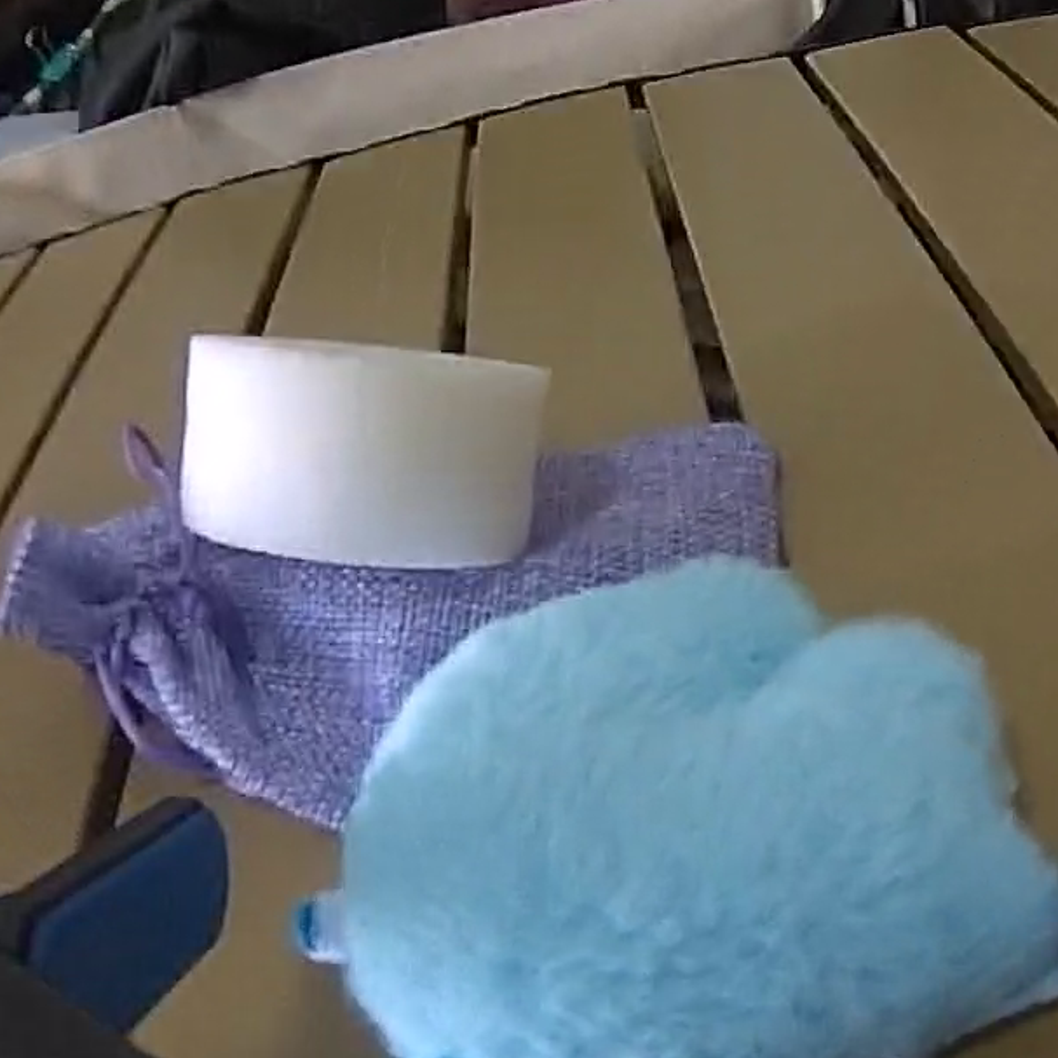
* **true width of the white tape roll at (x=316, y=448):** 3 cm.
* **farther target (the pale blue fluffy wad, the white tape roll at (x=316, y=448)):** The white tape roll.
* **the white tape roll at (x=316, y=448) → the pale blue fluffy wad at (x=684, y=865) length:** 9 cm.
